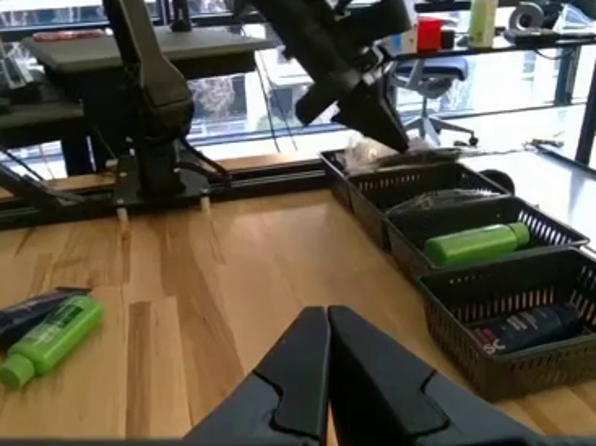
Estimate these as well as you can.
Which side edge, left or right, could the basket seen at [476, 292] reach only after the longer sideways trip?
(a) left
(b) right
a
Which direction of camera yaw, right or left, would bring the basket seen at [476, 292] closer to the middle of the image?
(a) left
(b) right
b
